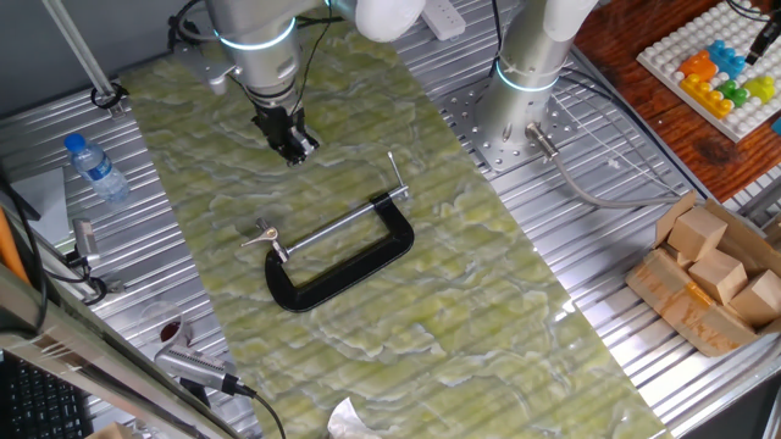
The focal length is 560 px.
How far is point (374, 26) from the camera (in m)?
0.626
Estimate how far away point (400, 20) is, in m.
0.643
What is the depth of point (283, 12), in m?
0.665
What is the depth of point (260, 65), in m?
0.707
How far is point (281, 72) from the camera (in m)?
0.729
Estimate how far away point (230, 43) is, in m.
0.681
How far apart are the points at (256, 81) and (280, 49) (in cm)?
5.6
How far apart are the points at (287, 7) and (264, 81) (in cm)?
10.3
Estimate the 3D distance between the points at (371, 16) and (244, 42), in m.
0.163
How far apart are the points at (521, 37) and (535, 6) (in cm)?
7.4
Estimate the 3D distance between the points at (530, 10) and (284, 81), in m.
0.458
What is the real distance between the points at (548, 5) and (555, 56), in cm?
13.3
